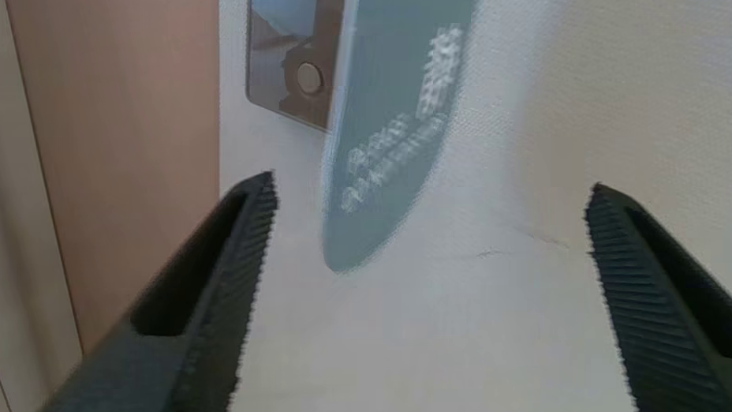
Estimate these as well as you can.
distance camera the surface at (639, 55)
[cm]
14.9 centimetres
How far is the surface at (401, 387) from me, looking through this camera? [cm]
26.8 centimetres
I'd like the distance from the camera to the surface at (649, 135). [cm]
15.6 centimetres
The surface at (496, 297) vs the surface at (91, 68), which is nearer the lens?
the surface at (496, 297)
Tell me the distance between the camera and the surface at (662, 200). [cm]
16.1 centimetres
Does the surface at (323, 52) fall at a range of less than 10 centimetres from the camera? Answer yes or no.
no
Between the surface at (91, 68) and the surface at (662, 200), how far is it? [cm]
43.0 centimetres
